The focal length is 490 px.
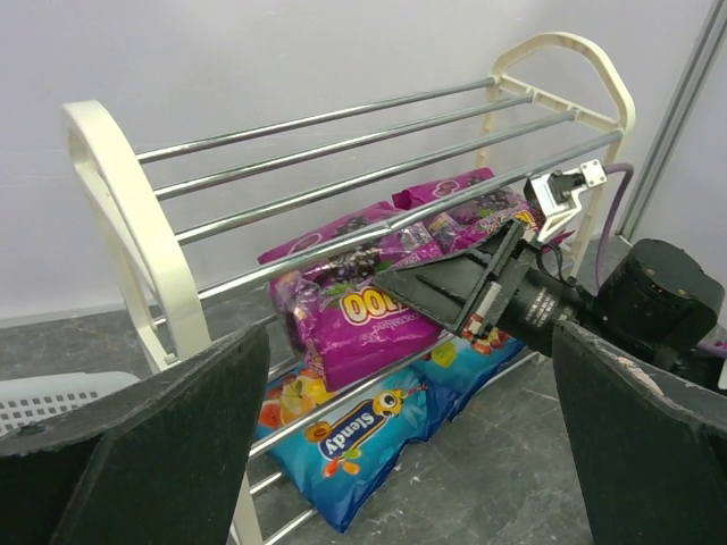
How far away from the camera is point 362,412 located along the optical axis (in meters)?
0.551

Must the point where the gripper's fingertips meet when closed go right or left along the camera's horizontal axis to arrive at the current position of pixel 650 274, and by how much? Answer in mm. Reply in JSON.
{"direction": "right", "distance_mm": 169}

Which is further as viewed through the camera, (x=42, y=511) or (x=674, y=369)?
(x=674, y=369)

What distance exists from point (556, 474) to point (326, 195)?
436mm

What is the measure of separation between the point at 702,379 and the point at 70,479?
1.218 ft

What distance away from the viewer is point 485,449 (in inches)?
22.95

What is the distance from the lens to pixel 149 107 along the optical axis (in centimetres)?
62.9

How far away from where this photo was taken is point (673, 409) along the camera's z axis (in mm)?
77

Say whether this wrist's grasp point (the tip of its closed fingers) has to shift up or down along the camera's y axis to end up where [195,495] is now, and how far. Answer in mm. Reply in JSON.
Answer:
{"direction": "down", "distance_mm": 26}

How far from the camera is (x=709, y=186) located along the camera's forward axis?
78.5 cm

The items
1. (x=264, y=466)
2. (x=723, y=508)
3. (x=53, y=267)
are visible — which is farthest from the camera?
(x=53, y=267)

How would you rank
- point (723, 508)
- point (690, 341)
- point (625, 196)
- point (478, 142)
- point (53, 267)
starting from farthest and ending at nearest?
point (625, 196) → point (53, 267) → point (478, 142) → point (690, 341) → point (723, 508)

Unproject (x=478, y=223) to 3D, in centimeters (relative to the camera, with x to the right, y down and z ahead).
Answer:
(12.4, -5.3, 51.5)

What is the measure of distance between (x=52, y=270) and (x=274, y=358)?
1.092 feet

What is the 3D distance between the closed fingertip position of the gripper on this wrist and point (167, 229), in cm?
15.7

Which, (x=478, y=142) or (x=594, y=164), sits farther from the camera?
(x=478, y=142)

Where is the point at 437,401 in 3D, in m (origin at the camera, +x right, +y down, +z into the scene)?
(0.087, 0.149, 0.561)

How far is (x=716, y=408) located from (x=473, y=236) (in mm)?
435

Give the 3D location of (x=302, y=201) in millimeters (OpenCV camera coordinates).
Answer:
(-41, -49, 345)

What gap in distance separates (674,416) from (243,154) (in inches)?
26.91

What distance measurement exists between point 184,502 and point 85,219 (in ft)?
2.265

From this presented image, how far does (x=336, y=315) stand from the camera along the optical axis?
14.71 inches

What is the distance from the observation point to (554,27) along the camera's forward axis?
27.19 inches

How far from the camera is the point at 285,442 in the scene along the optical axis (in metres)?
0.527

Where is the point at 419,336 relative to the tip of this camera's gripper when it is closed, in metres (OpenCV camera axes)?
(0.030, 0.031, 0.229)

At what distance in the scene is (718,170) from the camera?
764 mm

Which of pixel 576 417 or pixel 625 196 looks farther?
pixel 625 196
